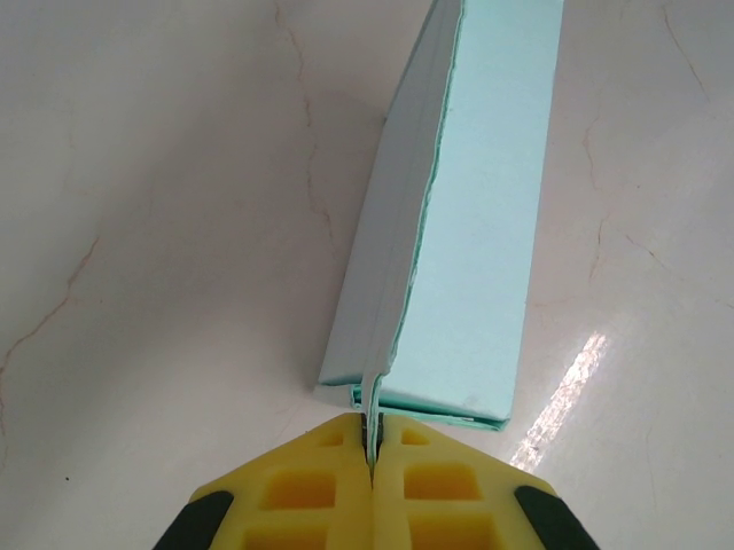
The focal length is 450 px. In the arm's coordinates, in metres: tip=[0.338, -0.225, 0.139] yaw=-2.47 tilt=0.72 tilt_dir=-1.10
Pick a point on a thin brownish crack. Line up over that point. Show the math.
Thin brownish crack: pixel (49, 315)
Where the gripper would land: (330, 413)
Offset right in the picture ≈ -0.125 m
Offset up in the picture ≈ 0.043 m
Picture right, in the arm's axes = (cos(yaw), sin(yaw)) = (cos(-2.47), sin(-2.47)) = (-0.783, -0.622)
Picture up, in the arm's axes = (-sin(yaw), cos(yaw)) = (0.622, -0.783)
Move = offset right · picture right + offset up · picture up = -0.125 · (-0.783, -0.622) + 0.043 · (0.622, -0.783) = (0.125, 0.044) m
New position = tip + move = (0.338, -0.225) + (0.125, 0.044) = (0.463, -0.181) m
Distance to move = √(0.125² + 0.044²) = 0.133 m
Lined up before the move (within 0.02 m)? 0.133 ≥ 0.02, so no
